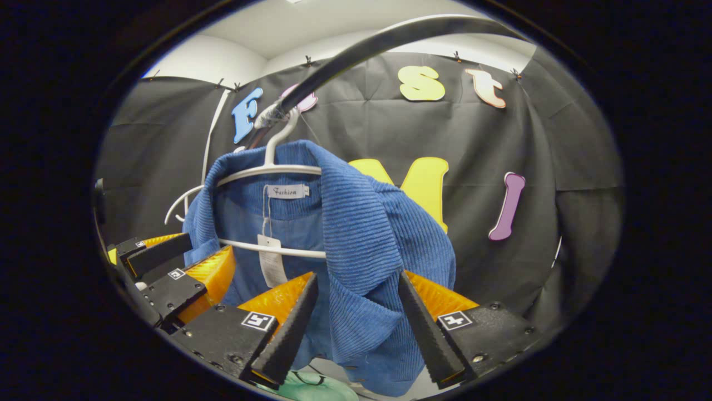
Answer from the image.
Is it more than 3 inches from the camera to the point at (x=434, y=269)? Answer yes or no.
Yes
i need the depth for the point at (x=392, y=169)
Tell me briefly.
From the lens, the point at (x=392, y=169) is about 23.0 inches away.
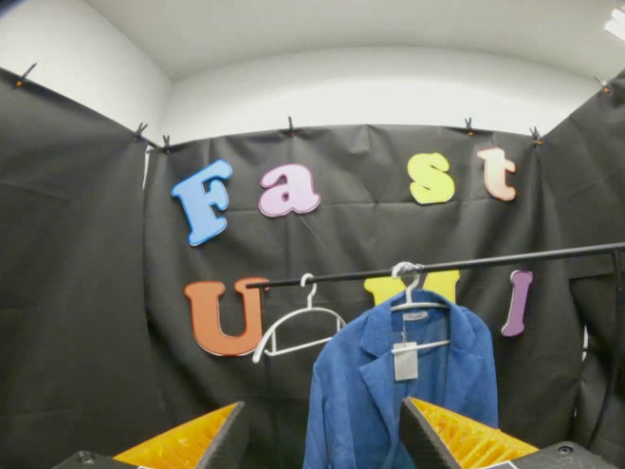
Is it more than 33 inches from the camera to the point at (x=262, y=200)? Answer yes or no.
Yes
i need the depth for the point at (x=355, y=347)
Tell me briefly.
From the lens, the point at (x=355, y=347) is about 19.7 inches away.
